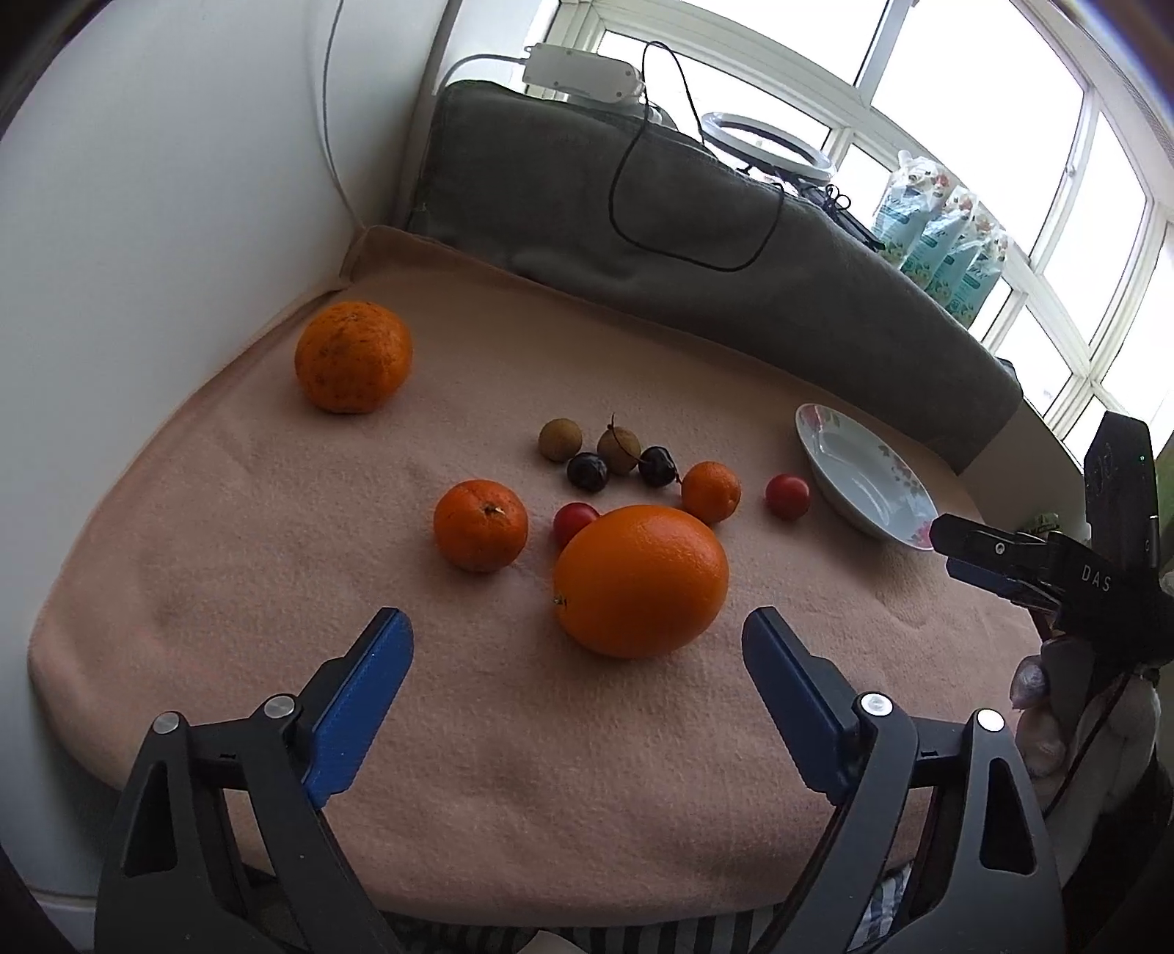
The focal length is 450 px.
Input: Suppose a leash fixed at the camera lets a toy go as far as the orange located at x=642, y=581 at most. Could the toy get to the tiny red fruit located at x=789, y=494?
Options: no | yes
Output: no
Input: If the tiny red fruit located at x=789, y=494 and the orange located at x=642, y=581 were moved into a crowded drawer, which would need the larger clear patch, the tiny red fruit located at x=789, y=494 or the orange located at x=642, y=581?
Options: the orange | the tiny red fruit
Output: the orange
Input: If a slot were cut just big enough for the orange located at x=642, y=581 to pass through lying flat, could the tiny red fruit located at x=789, y=494 also pass through it?
Options: yes | no
Output: yes
Input: Leaving out the nearer of the orange located at x=642, y=581 and the tiny red fruit located at x=789, y=494 to the camera, is the tiny red fruit located at x=789, y=494 the one left?
Options: no | yes
Output: yes
